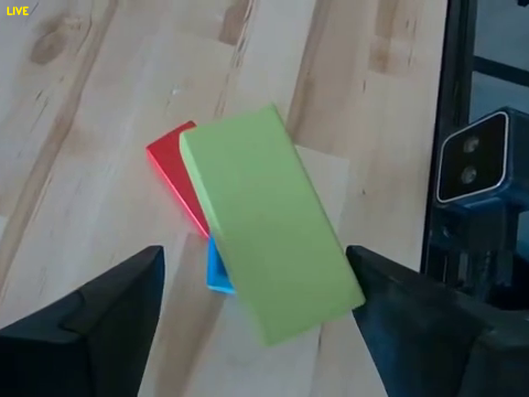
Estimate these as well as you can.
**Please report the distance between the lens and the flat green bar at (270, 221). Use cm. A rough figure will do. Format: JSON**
{"value_cm": 9}

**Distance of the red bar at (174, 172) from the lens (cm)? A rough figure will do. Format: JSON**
{"value_cm": 19}

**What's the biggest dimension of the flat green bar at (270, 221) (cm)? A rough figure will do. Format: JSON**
{"value_cm": 6}

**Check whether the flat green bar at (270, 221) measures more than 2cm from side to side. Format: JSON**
{"value": true}

